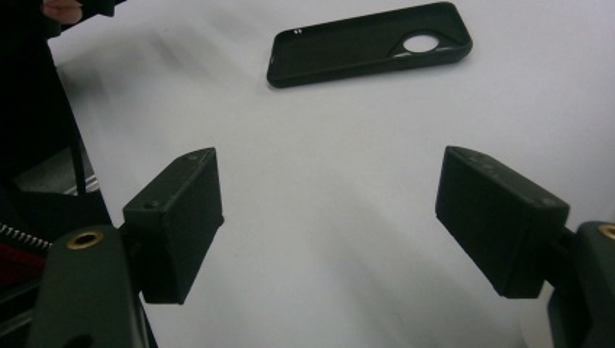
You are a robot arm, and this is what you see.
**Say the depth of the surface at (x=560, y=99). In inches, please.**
about 8.0 in

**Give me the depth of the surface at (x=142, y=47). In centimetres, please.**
about 37.5 cm

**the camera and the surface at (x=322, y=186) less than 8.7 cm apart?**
nope

